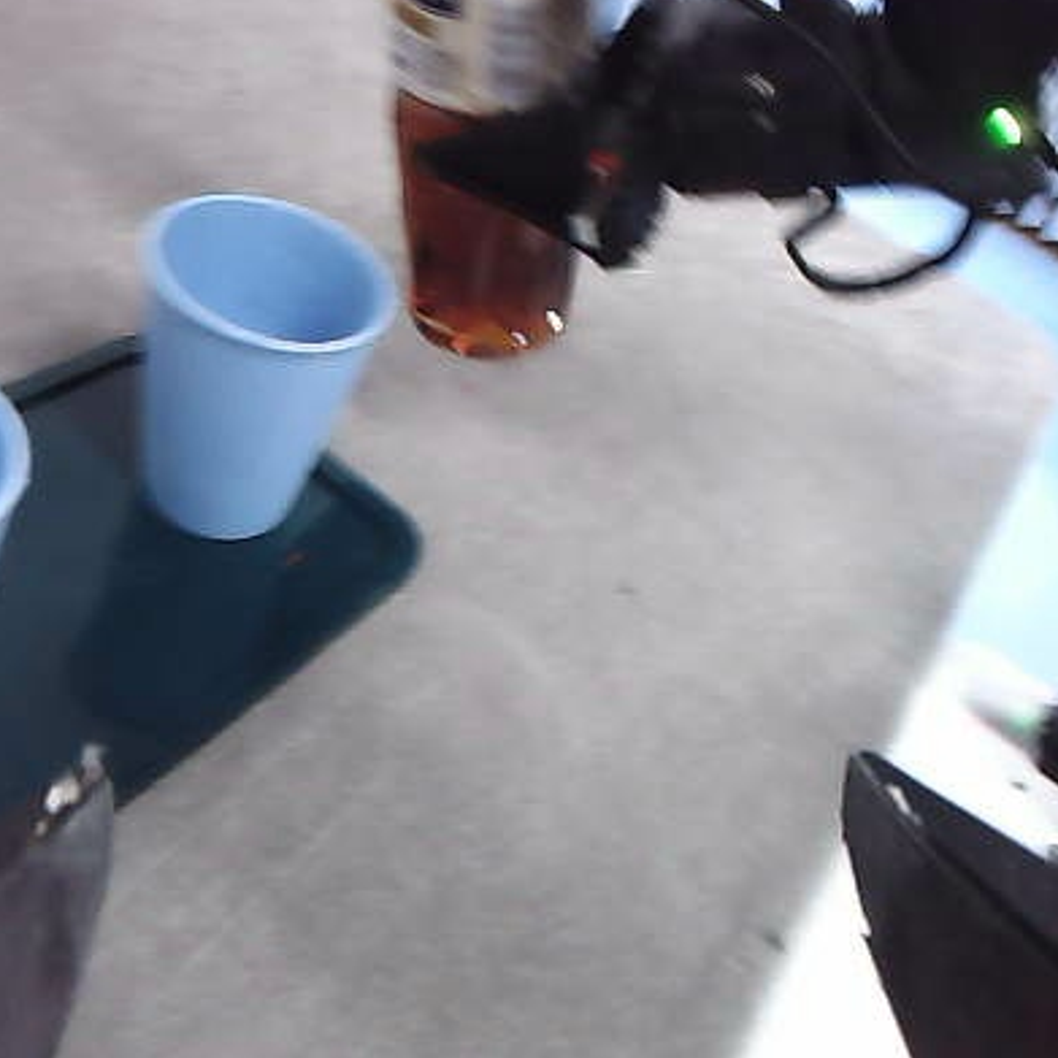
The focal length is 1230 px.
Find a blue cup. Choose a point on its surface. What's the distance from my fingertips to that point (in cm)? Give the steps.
Where the fingertips would meet: pixel (490, 797), depth ≈ 12.3 cm
Blue cup: pixel (271, 299), depth ≈ 47.9 cm
Forward = object depth − fingertip depth = 47.9 − 12.3 = 35.6 cm
Right of the fingertips ≈ -8.2 cm
Down from the fingertips ≈ -10.9 cm
Total distance = √(forward² + right² + down²) = √(35.6² + (-8.2)² + (-10.9)²) = 38.1 cm
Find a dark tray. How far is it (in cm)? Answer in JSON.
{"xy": [125, 634], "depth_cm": 43.5}
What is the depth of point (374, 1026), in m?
0.371
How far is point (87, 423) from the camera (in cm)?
50.5
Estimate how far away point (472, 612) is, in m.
0.511
